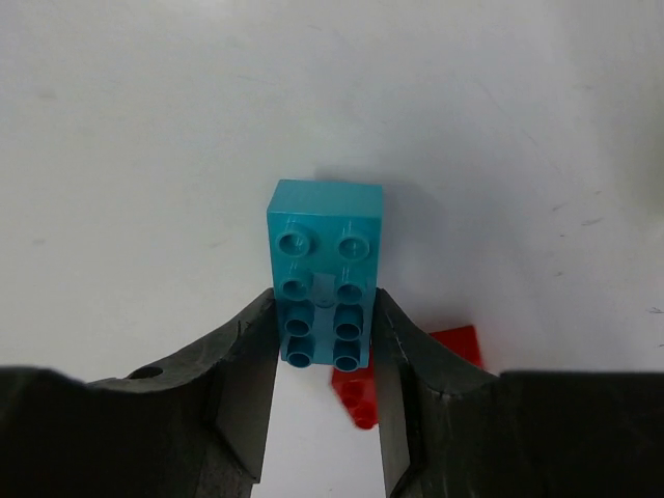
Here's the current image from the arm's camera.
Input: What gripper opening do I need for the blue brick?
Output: Roughly 32 millimetres.
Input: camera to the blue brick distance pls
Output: Roughly 115 millimetres.
